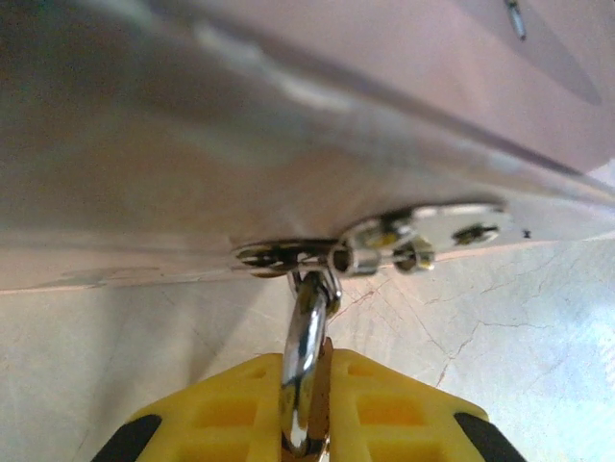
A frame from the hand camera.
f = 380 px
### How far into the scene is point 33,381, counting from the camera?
Around 2.9 inches

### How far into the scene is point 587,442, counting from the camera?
Around 9.7 inches

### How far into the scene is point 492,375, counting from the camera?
Around 7.4 inches

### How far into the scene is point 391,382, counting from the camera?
Around 2.9 inches

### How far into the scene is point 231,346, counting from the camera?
Around 4.0 inches

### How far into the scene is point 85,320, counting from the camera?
Around 3.2 inches

